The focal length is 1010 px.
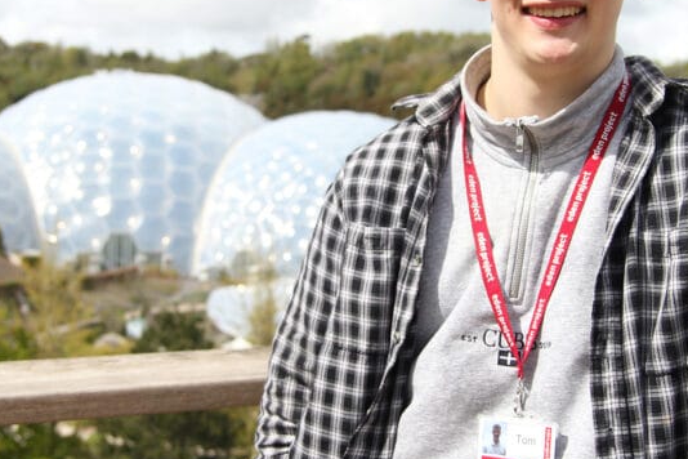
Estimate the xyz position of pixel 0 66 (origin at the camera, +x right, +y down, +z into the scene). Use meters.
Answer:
(-16.61, -7.88, 48.85)

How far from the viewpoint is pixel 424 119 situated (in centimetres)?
150

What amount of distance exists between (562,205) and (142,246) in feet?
60.6

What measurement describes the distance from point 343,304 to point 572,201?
357 mm

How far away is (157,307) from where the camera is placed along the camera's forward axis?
1634 centimetres

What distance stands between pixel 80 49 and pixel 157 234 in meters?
38.9

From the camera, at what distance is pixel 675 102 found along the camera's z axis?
1350mm

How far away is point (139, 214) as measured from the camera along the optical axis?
64.1 feet

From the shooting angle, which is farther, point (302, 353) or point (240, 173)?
point (240, 173)

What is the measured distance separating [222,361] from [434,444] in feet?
2.41

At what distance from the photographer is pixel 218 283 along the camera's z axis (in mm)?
17779

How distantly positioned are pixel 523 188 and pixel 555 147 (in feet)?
0.24

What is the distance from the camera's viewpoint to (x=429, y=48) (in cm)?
5418

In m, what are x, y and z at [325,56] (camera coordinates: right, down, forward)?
(-0.96, -8.88, 51.74)

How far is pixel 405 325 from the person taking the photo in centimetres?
139

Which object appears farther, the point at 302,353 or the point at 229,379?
the point at 229,379

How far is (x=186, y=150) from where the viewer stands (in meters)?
20.6

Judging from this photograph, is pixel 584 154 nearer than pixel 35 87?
Yes

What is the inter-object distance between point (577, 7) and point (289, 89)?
4778 cm

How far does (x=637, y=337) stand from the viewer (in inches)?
49.4

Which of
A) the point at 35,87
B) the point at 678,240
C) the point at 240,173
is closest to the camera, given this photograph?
the point at 678,240

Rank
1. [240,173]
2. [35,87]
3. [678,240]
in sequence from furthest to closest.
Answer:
[35,87] → [240,173] → [678,240]

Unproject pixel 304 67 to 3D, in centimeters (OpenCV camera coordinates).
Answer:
(-191, -788, 4921)
